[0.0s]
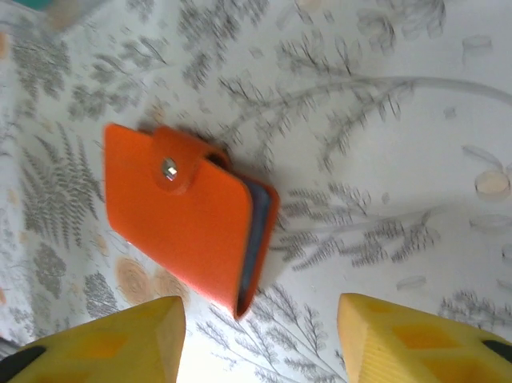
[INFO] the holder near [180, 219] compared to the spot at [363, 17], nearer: the spot at [363, 17]
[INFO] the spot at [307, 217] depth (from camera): 5.2 inches
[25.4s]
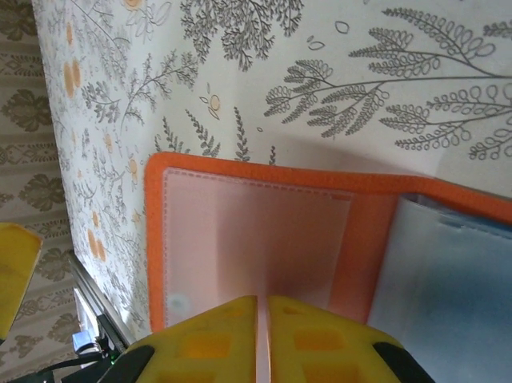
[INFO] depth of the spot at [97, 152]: 12.3 inches
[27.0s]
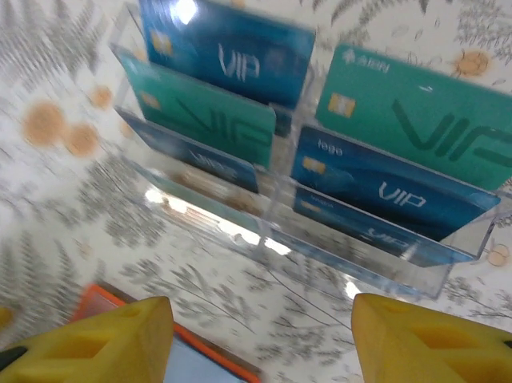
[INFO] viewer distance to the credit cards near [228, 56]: 5.7 inches
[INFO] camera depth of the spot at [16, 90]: 10.8 inches
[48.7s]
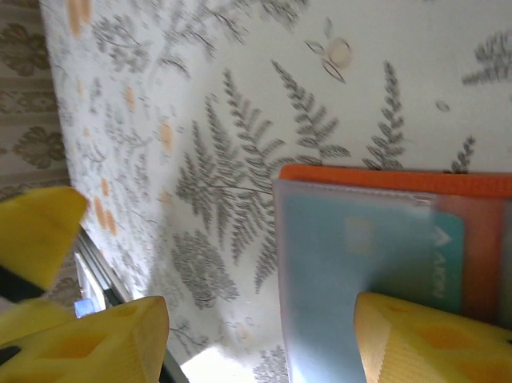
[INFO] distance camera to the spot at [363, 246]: 3.7 inches
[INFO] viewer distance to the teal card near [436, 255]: 3.1 inches
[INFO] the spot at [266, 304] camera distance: 5.7 inches
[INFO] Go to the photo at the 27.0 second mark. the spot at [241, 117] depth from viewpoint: 6.0 inches
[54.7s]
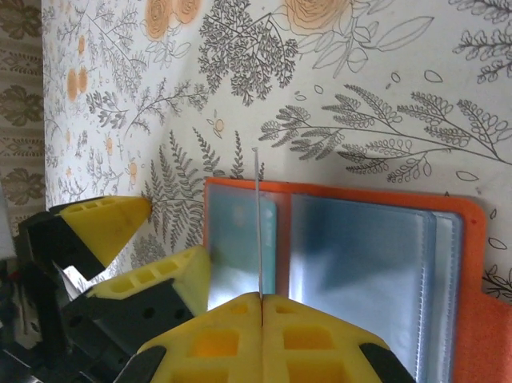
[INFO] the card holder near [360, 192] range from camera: 5.1 inches
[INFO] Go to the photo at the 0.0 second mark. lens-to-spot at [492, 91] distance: 3.5 inches
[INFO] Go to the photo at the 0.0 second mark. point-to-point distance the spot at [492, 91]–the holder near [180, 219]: 5.1 inches
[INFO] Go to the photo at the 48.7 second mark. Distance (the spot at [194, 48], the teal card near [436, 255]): 5.3 inches
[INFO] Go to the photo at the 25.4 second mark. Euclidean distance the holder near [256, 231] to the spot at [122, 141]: 7.8 inches
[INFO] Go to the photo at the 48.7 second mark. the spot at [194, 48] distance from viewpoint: 5.8 inches
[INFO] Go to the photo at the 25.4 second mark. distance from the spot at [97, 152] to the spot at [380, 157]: 11.7 inches
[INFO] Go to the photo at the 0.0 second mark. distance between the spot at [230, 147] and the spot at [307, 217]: 1.9 inches
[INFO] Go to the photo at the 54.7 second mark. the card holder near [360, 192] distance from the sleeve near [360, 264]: 1.2 inches
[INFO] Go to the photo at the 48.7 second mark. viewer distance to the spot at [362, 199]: 3.6 inches
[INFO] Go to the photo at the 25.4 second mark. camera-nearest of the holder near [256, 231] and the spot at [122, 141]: the holder near [256, 231]
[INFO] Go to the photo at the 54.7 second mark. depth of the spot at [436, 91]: 4.3 inches
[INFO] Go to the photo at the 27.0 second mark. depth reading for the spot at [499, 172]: 5.1 inches
